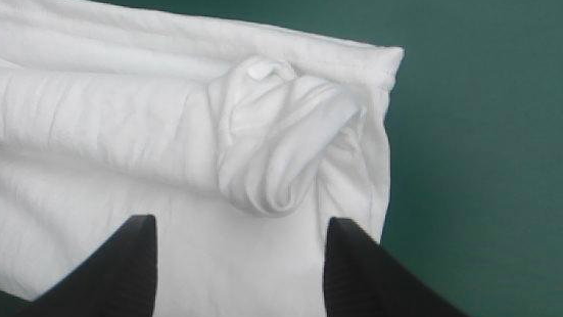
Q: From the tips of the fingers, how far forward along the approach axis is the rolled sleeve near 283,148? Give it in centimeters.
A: 5.4
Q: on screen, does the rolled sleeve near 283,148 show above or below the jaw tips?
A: above
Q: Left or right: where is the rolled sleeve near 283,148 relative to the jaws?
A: right
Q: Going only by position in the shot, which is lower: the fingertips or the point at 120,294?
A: the point at 120,294
